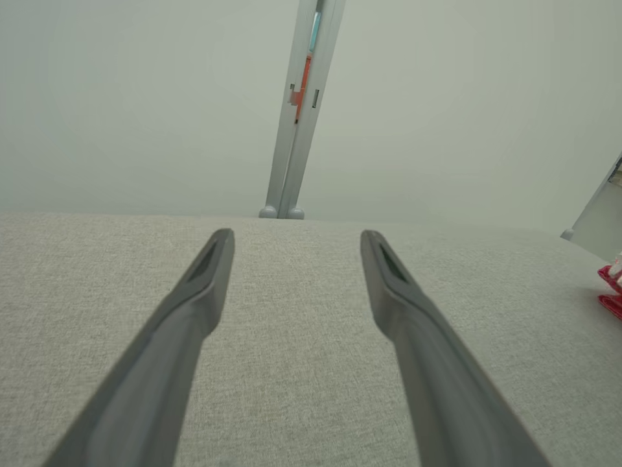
Q1. Estimate the distance between the camera and the pale wall at [63, 97]. (in metres)
A1. 0.486

Q2. Looking at this photo, what's the depth of the slim metal post at [302, 132]? (in metres)
A2. 0.649

Q3. Find the real distance, not the image one, between the spot at [91, 207] and the slim metal post at [302, 132]. (in metres)
A3. 0.455

Q4. From this vantage point, how far off is the spot at [550, 235]? (in metres)
A4. 0.621

Q5. depth from camera for the spot at [91, 207]
(in metres)
A5. 0.596

Q6. For this image, determine the depth of the spot at [336, 142]. (in metres)
A6. 0.683

